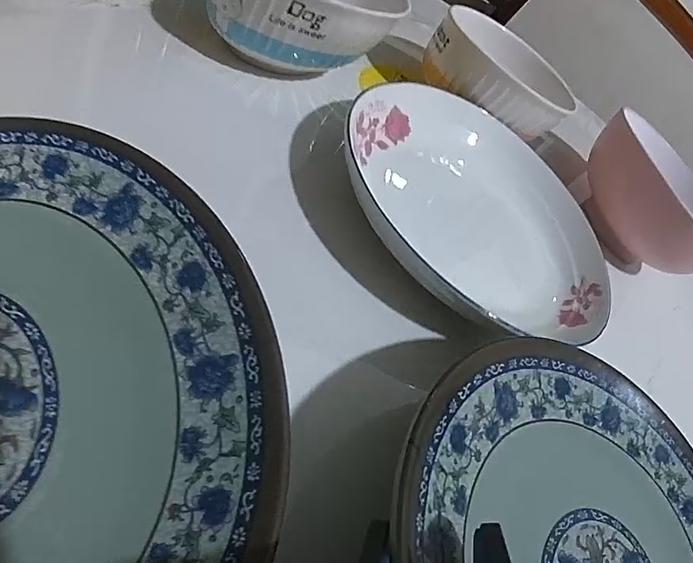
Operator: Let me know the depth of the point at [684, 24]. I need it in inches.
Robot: 34.7 inches
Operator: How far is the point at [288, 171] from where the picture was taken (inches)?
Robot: 8.6 inches
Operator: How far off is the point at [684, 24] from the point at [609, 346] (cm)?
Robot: 113.7 centimeters
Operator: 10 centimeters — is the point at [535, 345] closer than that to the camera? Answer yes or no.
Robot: no
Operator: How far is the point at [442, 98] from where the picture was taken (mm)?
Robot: 274 millimeters
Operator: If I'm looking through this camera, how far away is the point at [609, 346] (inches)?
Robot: 10.8 inches
